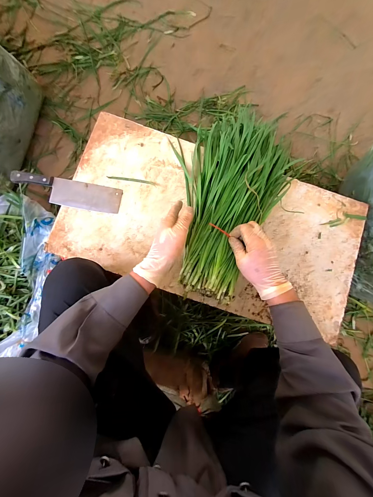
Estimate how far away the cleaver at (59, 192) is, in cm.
52.7
